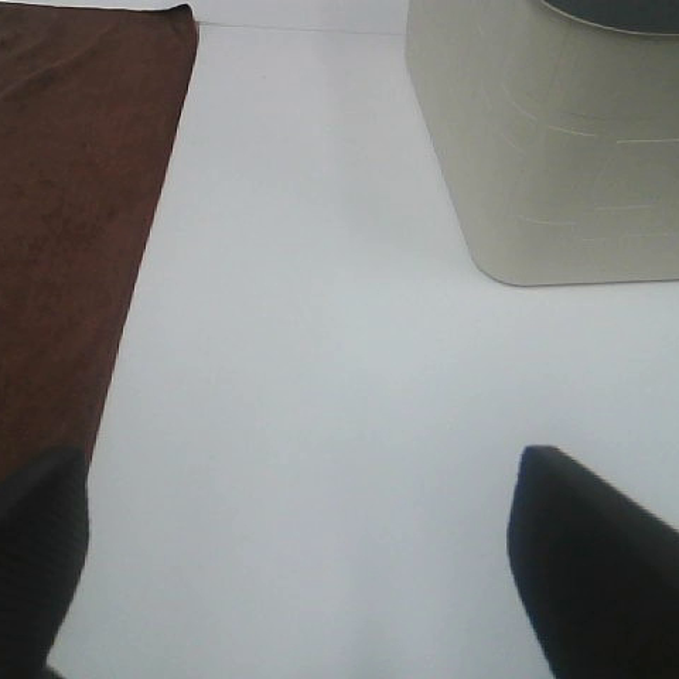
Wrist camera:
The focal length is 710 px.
[INFO] the beige bin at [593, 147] lateral displacement from the jaws: Right 0.159 m
[INFO] the beige bin up/down from approach axis (gripper frame): Up 0.021 m
[INFO] the beige bin distance to camera: 0.372 m
